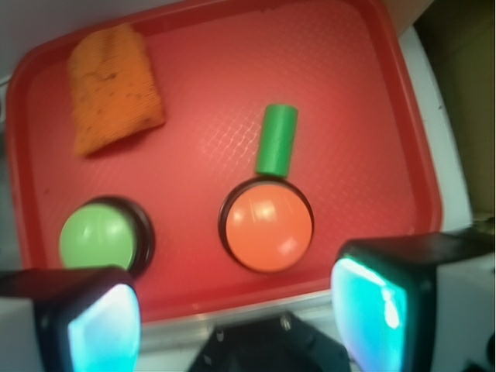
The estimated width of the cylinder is 2.9 cm.
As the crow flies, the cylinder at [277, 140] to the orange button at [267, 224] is 7.2 cm.
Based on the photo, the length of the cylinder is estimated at 6.3 cm.
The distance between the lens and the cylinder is 22.1 cm.
